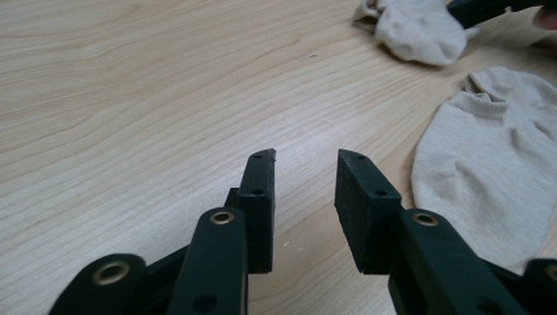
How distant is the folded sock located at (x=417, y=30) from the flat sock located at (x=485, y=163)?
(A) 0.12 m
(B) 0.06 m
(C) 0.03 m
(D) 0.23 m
(A)
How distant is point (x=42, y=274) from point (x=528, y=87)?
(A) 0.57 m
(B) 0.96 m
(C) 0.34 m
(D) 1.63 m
(C)
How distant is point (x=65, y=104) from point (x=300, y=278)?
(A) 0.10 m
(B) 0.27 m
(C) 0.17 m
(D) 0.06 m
(C)
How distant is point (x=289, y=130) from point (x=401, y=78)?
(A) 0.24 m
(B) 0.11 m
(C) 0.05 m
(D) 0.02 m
(B)
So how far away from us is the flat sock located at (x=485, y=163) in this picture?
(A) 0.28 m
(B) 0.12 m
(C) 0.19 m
(C)
